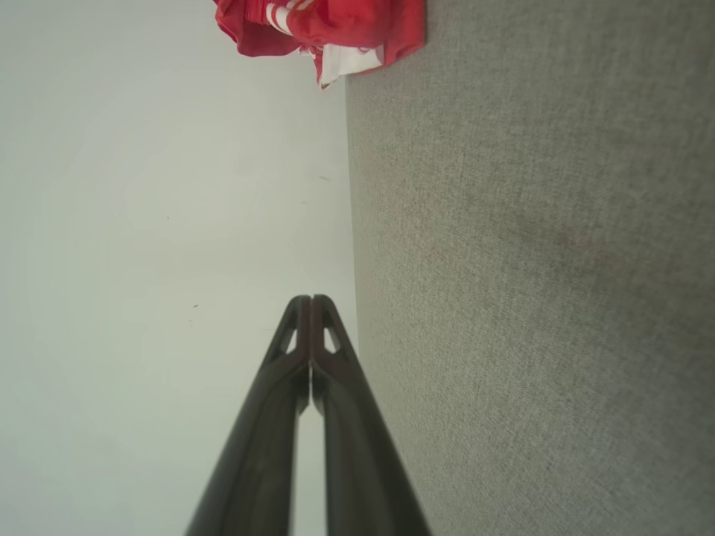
Which object, pixel (560, 326) or pixel (492, 490), has more distance to the camera? Format: JSON
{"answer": "pixel (492, 490)"}
pixel (469, 182) or pixel (528, 385) nearer to camera
Format: JSON
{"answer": "pixel (528, 385)"}
Find the depth of pixel (440, 302). [cm] Format: JSON
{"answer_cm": 18.7}
Hey, which is nearer the camera, pixel (589, 310) or pixel (462, 240)? Format: JSON
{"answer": "pixel (589, 310)"}
how far pixel (560, 326) from pixel (440, 302)
[cm] Format: JSON
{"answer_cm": 7.4}
